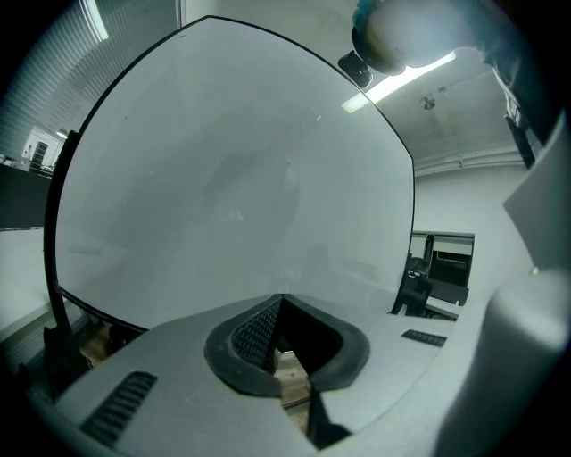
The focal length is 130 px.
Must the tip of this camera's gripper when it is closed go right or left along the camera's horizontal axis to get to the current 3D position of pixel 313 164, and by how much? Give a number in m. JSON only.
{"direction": "right", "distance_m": 0.050}

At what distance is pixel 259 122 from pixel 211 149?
3.93 inches

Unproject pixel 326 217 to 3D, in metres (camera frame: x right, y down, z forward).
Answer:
(0.089, -0.023, 0.275)

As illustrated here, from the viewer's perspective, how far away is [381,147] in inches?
14.84

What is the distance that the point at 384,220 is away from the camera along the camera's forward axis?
0.39m

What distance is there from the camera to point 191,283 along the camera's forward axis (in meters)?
0.17

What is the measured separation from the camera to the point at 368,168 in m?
0.34

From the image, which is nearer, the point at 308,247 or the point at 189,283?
the point at 189,283

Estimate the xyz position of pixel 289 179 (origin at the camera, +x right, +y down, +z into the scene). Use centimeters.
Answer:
(0.8, -8.7, 23.5)

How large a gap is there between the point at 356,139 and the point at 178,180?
429 mm

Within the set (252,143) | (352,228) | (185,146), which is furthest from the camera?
(352,228)

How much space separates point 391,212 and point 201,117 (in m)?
0.59

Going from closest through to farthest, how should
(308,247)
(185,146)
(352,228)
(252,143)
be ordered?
1. (185,146)
2. (252,143)
3. (308,247)
4. (352,228)

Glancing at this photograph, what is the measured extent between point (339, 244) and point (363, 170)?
222 mm

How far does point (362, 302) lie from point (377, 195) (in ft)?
1.12

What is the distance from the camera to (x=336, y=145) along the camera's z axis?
0.28 m

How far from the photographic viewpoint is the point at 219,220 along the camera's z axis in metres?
0.19

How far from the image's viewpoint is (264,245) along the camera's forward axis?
8.74 inches

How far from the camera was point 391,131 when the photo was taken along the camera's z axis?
424mm

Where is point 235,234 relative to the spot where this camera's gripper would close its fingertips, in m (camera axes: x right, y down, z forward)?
(-0.085, -0.044, 0.091)

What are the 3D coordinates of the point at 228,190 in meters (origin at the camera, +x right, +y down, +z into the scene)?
(-0.086, -0.057, 0.193)

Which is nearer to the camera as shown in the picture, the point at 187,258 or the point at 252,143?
the point at 187,258

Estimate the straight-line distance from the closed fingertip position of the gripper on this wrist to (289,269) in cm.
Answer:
13.6

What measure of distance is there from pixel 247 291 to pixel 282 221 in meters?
0.14

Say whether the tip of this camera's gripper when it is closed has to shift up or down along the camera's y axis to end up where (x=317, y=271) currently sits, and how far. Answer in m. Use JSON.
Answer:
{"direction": "down", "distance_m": 0.039}

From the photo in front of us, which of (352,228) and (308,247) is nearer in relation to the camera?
(308,247)

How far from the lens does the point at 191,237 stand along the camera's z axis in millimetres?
174
